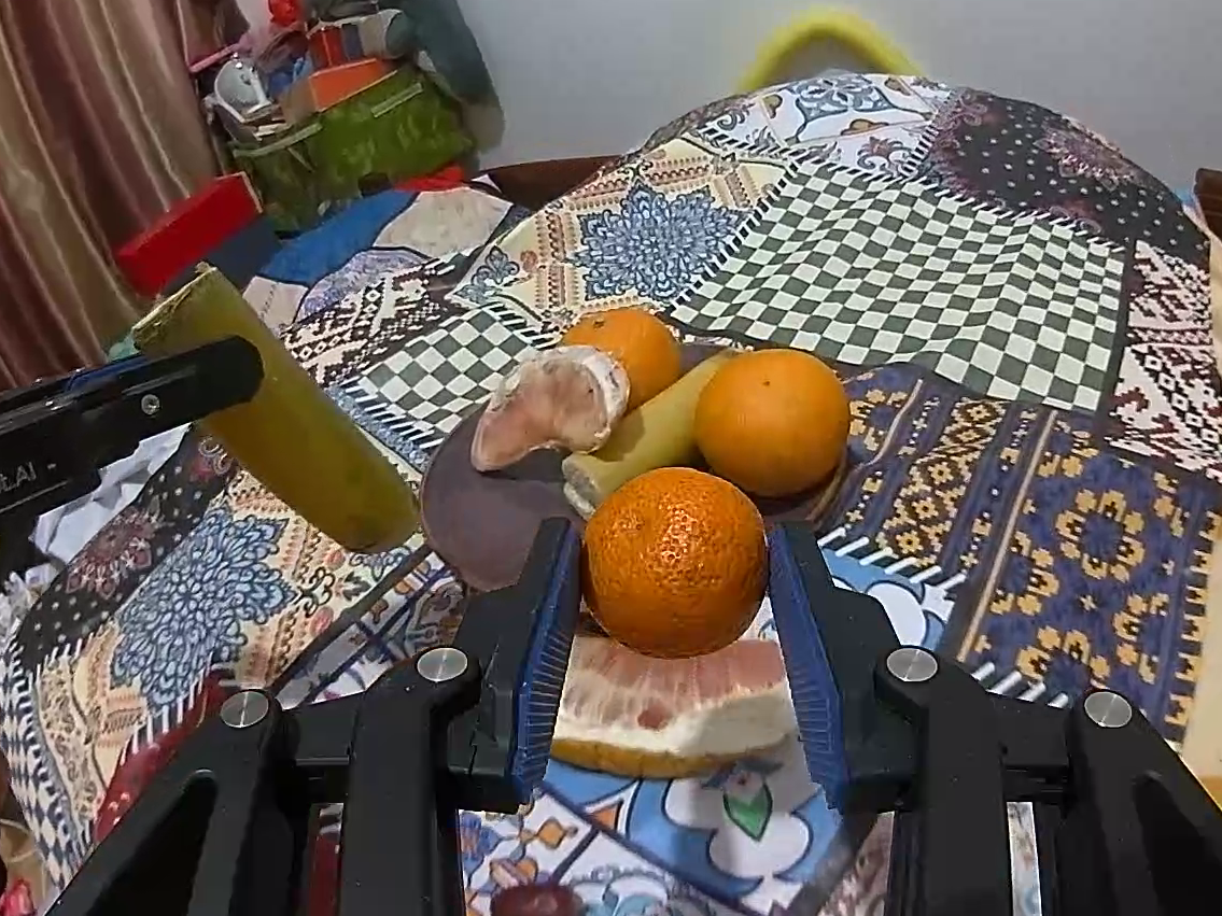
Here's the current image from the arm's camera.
Question: Please determine how far apart the peeled pomelo segment at pixel (555, 408) and the pomelo slice at pixel (678, 699) are. Report lengths in inches. Round it. Answer in JSON.
Answer: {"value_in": 5}

Question: Which lies at the greater depth: the dark brown plate or the cluttered green box? Answer in JSON.
Answer: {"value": "cluttered green box"}

Question: I'm trying to figure out if the mandarin or the peeled pomelo segment is closer to the camera. Which? Answer in JSON.
Answer: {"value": "mandarin"}

